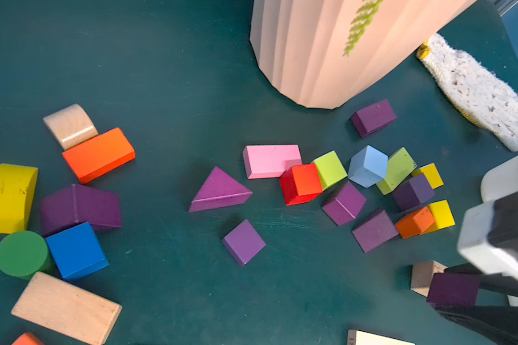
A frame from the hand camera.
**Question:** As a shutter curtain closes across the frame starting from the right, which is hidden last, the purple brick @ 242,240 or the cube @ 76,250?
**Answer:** the cube

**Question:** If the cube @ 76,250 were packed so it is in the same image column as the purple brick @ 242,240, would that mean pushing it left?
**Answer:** no

